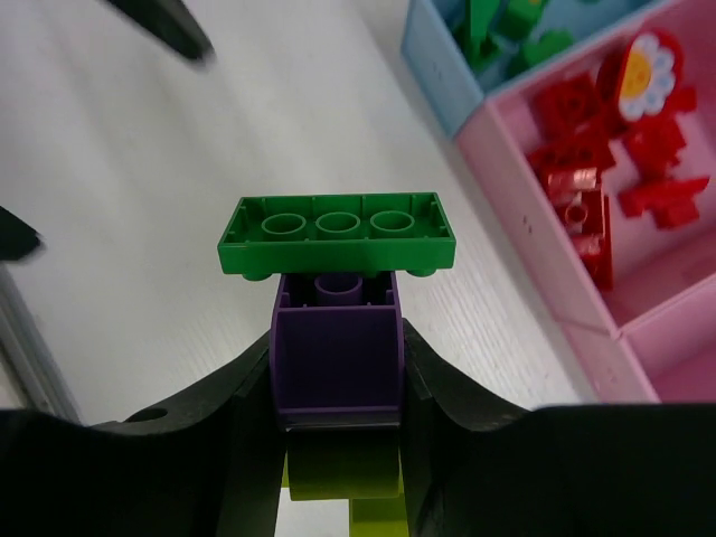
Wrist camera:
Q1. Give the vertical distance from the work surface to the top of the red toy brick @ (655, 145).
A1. It reaches 2.4 centimetres.

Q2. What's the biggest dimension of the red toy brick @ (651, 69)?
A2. That's around 5.8 centimetres.

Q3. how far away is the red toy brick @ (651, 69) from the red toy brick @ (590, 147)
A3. I'd say 5.9 centimetres.

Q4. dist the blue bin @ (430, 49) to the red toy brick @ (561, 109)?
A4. It comes to 9.8 centimetres.

